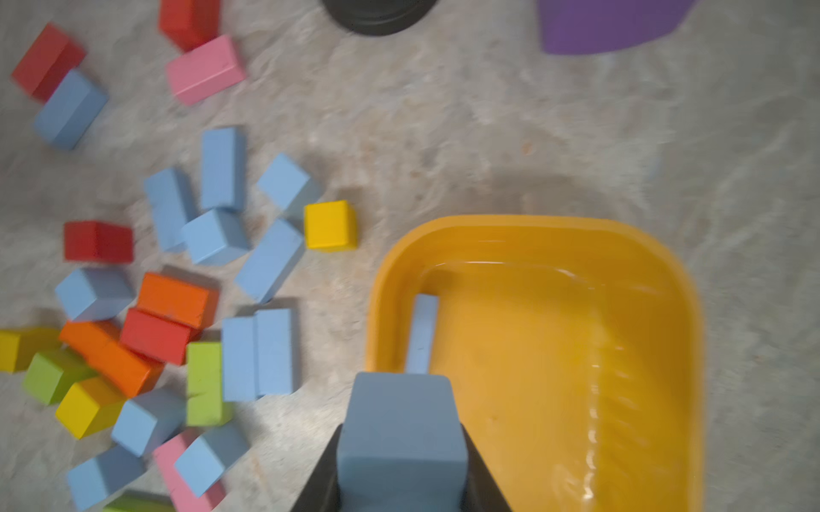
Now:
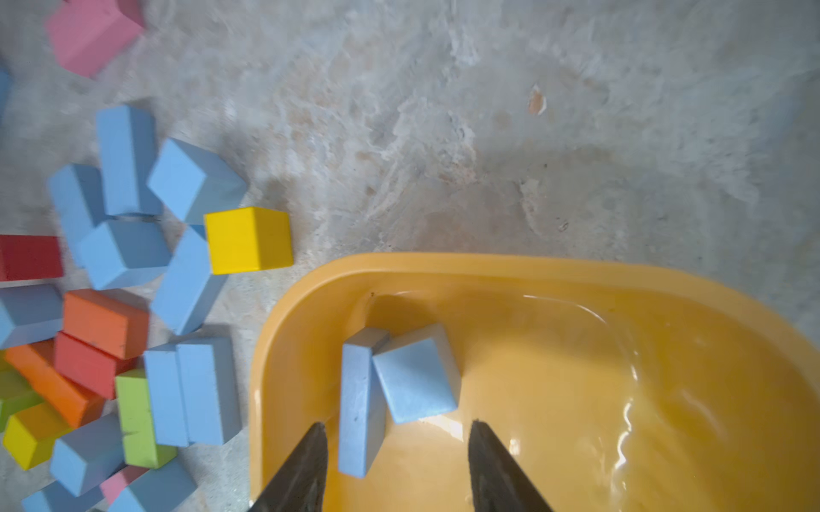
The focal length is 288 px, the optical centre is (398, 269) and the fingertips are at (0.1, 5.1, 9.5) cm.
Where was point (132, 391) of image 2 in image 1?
[203, 355]
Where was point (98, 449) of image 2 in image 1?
[165, 410]
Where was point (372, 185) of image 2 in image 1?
[420, 194]
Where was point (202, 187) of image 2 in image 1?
[304, 186]
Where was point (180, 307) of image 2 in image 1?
[261, 281]
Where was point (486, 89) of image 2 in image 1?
[496, 139]
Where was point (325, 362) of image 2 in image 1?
[396, 311]
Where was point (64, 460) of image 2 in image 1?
[131, 421]
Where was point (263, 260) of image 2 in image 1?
[349, 238]
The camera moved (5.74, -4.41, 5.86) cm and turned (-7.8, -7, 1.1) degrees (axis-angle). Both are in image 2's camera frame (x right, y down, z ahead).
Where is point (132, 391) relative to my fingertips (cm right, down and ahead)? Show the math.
Match in image 1: (203, 355)
Lens distortion: small
Without the rotation = (203, 355) rotated by (7.8, 7, -1.1) degrees = (257, 312)
Parallax in x = 257 - 132 = 125 px
Pixels from centre = 257 - 398 = -141 px
Depth = (focal length * move right - pixels from centre * move ahead) / parallax = (288 * 5.74 - (-141) * 5.86) / 125 = (1653.12 - (-826.26)) / 125 = 2479.38 / 125 = 19.8 cm
Right of the camera ≈ -18.4 cm
Down from the camera ≈ 7.8 cm
From the fingertips = (right, down, depth) - fingertips = (-18.4, 7.8, 19.8) - (0.1, 5.1, 9.5) = (-18.5, 2.7, 10.3) cm
If I closed now, would that point be between the fingertips? no
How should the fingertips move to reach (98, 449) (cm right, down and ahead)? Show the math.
Match in image 1: (165, 410)
Lens distortion: small
Without the rotation = (165, 410) rotated by (7.8, 7, -1.1) degrees = (230, 359)
Parallax in x = 230 - 98 = 132 px
Pixels from centre = 230 - 398 = -168 px
Depth = (focal length * move right - pixels from centre * move ahead) / parallax = (288 * 5.74 - (-168) * 5.86) / 132 = (1653.12 - (-984.48)) / 132 = 2637.6 / 132 = 20.0 cm
Right of the camera ≈ -20.9 cm
Down from the camera ≈ 11.7 cm
From the fingertips = (right, down, depth) - fingertips = (-20.9, 11.7, 20.0) - (0.1, 5.1, 9.5) = (-21.0, 6.6, 10.5) cm
If I closed now, would that point be between the fingertips? no
